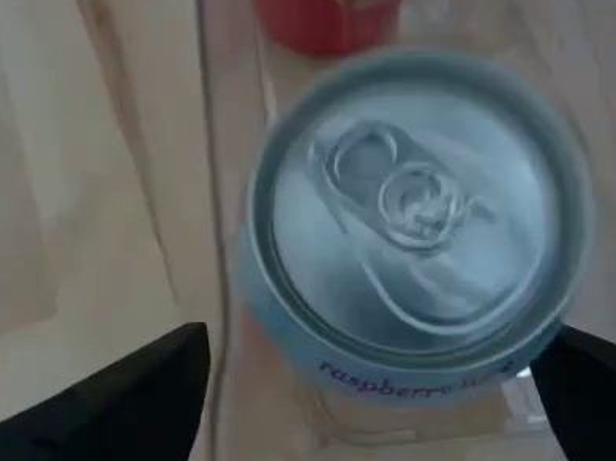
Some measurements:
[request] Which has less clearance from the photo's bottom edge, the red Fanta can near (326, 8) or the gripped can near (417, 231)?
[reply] the gripped can
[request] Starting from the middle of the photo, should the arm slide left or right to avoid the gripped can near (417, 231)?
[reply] left
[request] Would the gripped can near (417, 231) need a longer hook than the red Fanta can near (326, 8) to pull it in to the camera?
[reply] no
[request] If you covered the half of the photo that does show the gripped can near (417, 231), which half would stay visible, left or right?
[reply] left
